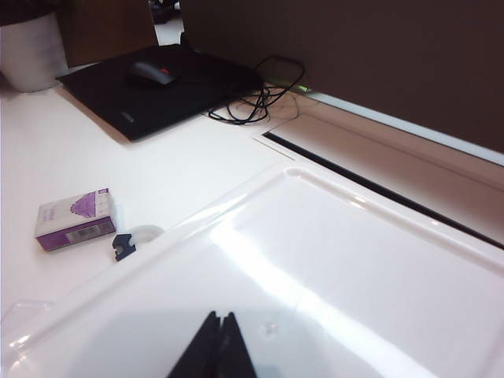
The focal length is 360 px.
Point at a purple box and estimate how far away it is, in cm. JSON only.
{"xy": [79, 218], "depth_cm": 37.2}
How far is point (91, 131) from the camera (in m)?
0.586
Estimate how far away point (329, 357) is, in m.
0.250
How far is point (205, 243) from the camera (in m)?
0.342
